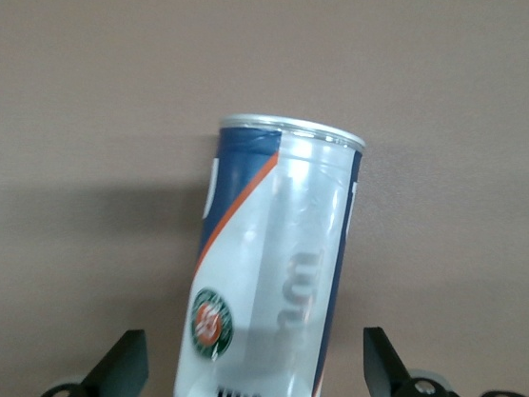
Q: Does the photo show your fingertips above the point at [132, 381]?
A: Yes.
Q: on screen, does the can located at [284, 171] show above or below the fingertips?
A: Above.
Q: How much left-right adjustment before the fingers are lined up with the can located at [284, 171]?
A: 1.3 centimetres right.
